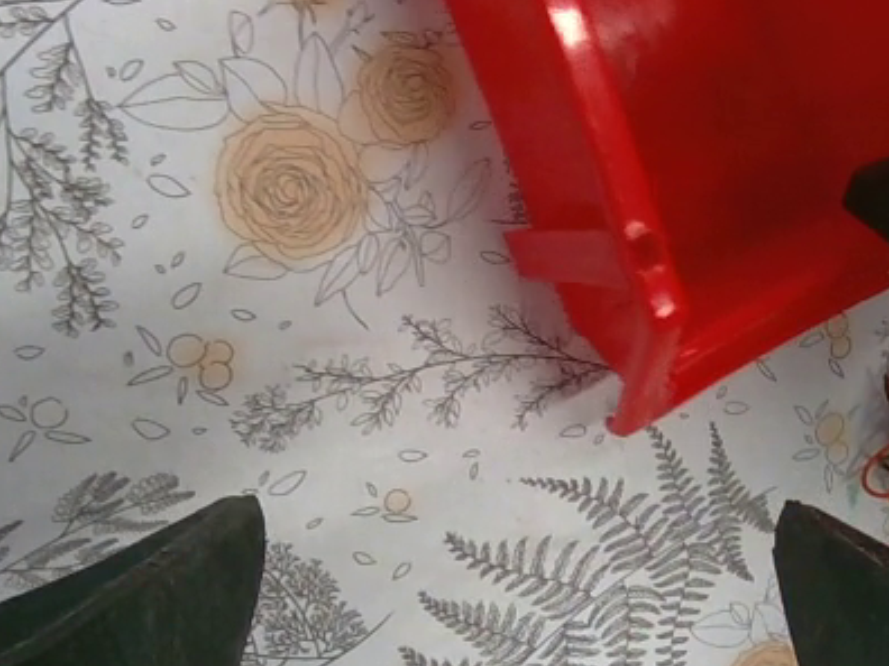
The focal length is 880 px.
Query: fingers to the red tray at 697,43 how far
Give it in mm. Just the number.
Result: 182
